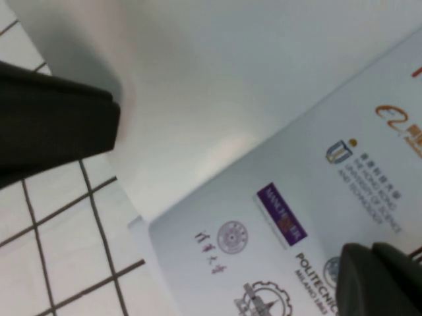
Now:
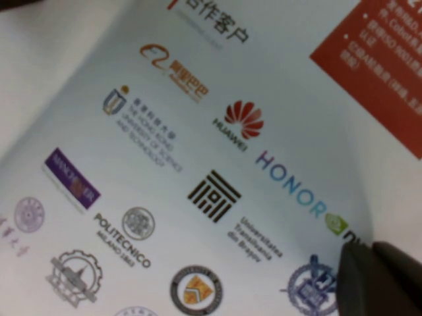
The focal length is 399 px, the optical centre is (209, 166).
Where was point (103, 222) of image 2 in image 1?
[304, 263]
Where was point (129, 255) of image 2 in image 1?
[324, 302]
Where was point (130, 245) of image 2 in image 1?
[326, 293]
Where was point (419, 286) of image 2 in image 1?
on the gripper
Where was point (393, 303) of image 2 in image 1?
on the gripper
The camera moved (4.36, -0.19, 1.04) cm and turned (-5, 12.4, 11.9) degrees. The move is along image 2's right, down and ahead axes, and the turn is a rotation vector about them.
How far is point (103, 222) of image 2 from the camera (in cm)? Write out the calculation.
Match in image 1: (304, 263)
Lens distortion: small
Corrected for the turn = (304, 263) rotated by (5, -12.4, -11.9) degrees = (229, 213)
Shift in x = 229 - 103 = 126 px
Pixels from centre = 229 - 209 = 20 px
Depth = (focal length · move right - pixels from centre · move ahead) / shift = (399 · 4.36 - 20 · 1.04) / 126 = (1739.64 - 20.8) / 126 = 1718.84 / 126 = 13.6 cm
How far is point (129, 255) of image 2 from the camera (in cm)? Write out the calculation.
Match in image 1: (324, 302)
Lens distortion: small
Corrected for the turn = (324, 302) rotated by (5, -12.4, -11.9) degrees = (254, 243)
Shift in x = 254 - 129 = 125 px
Pixels from centre = 254 - 209 = 45 px
Depth = (focal length · move right - pixels from centre · move ahead) / shift = (399 · 4.36 - 45 · 1.04) / 125 = (1739.64 - 46.8) / 125 = 1692.84 / 125 = 13.5 cm
